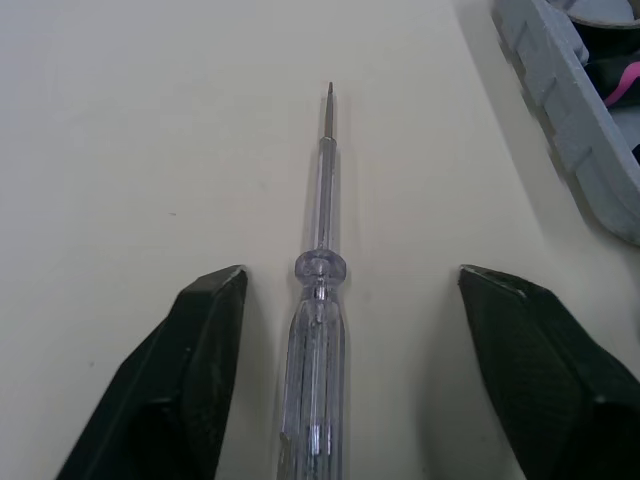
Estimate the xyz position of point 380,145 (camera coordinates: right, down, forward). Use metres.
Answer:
(0.018, -0.029, 0.120)

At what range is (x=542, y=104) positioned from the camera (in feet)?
0.395

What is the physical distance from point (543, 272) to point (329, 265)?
5.5 centimetres

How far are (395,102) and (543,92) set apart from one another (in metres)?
0.044

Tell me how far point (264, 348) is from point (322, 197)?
4.4cm

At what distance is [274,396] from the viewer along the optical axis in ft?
0.294

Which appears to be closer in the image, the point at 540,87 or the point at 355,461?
the point at 355,461

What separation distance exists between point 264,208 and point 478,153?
0.066m

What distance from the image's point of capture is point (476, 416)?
0.283ft

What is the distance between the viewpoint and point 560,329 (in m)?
0.067

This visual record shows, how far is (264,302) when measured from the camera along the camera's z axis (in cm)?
10.0

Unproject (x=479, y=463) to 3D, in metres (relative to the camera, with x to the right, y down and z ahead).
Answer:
(0.033, 0.047, 0.082)

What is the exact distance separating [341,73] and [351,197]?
1.97 inches

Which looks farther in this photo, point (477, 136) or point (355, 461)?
point (477, 136)

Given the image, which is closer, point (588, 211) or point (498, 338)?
point (498, 338)

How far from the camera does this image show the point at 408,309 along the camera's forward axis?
0.098 meters

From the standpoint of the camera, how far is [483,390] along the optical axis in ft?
0.292

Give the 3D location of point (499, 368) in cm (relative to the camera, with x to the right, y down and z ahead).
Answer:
(3.8, 2.7, 8.4)

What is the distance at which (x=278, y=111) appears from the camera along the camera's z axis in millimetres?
127

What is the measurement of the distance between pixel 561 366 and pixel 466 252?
4.5 centimetres

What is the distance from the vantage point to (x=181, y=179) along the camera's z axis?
0.386 ft
